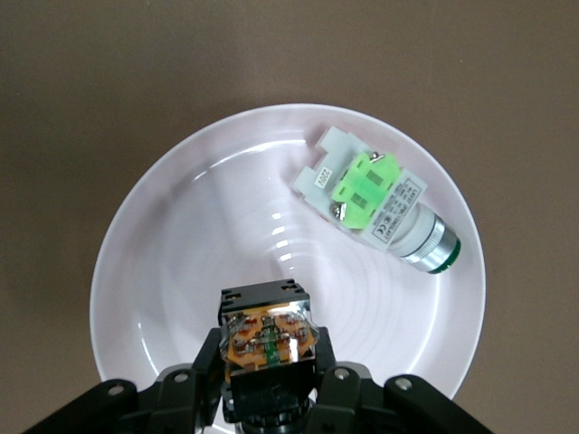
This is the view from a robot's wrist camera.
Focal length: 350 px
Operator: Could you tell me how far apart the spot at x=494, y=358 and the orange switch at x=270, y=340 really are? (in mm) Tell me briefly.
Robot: Looks like 155 mm.
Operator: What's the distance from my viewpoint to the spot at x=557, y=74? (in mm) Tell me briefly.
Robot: Looks like 196 mm.
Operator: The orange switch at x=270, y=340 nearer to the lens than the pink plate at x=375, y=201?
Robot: Yes.
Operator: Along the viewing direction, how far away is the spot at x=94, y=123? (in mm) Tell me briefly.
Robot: Close to 152 mm.
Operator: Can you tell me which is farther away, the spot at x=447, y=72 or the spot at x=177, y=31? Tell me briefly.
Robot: I'd go with the spot at x=447, y=72.
